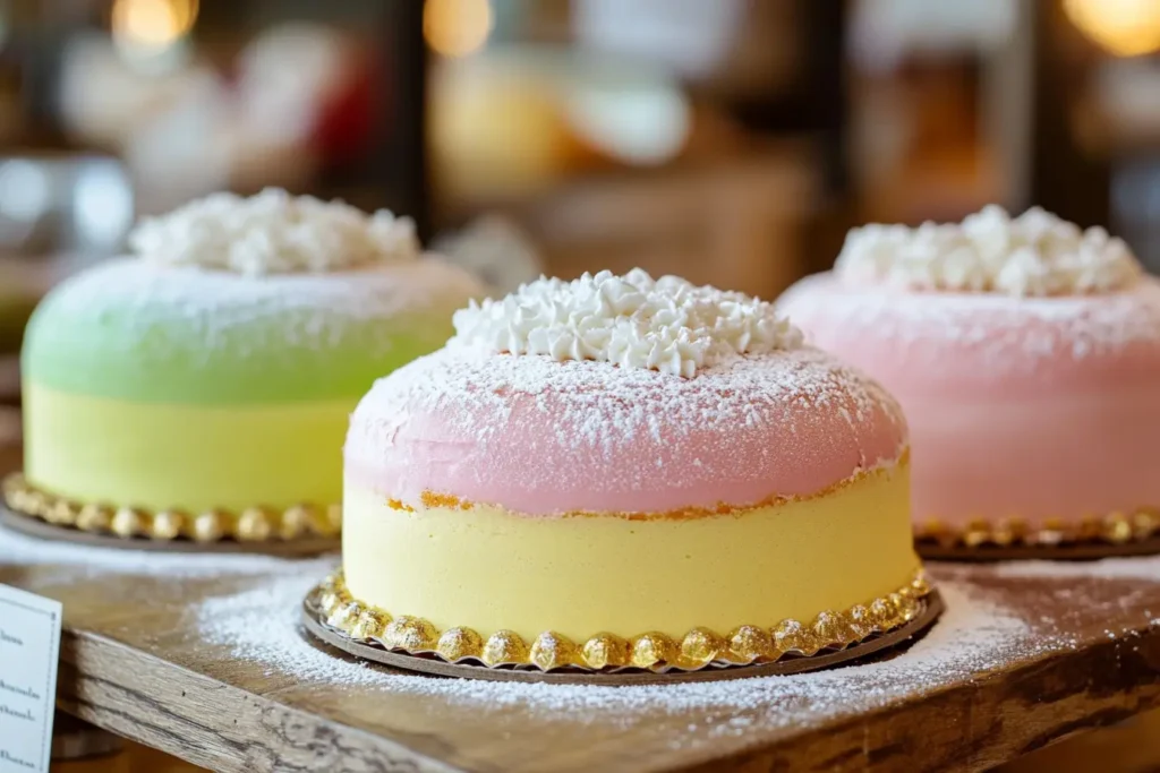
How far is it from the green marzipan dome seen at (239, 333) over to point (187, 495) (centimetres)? approx. 7.4 centimeters
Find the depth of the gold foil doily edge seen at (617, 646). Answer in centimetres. approx. 85.8 centimeters
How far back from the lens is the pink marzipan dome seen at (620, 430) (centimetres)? approx. 85.9 centimeters
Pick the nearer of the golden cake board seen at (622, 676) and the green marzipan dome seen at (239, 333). the golden cake board
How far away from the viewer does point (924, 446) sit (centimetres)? approx. 104.2 centimeters
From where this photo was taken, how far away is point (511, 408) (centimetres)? approx. 87.2 centimeters
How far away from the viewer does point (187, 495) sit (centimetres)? approx. 107.2 centimeters
